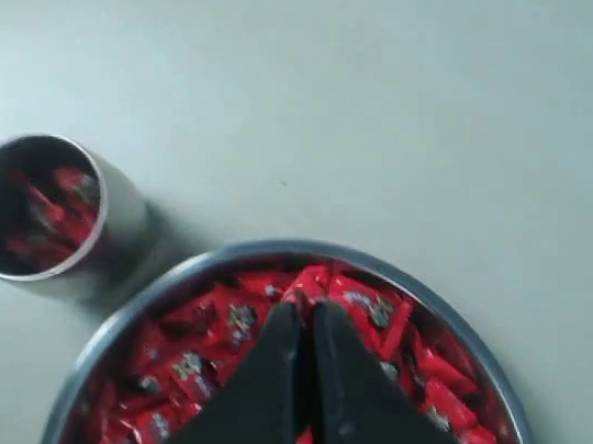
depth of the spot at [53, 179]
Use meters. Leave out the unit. 0.27
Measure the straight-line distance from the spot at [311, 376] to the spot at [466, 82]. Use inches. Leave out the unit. 11
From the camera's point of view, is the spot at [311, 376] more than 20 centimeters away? No
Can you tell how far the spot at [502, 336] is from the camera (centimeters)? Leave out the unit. 30
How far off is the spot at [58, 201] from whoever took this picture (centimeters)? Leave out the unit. 27
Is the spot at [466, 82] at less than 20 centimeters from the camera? No
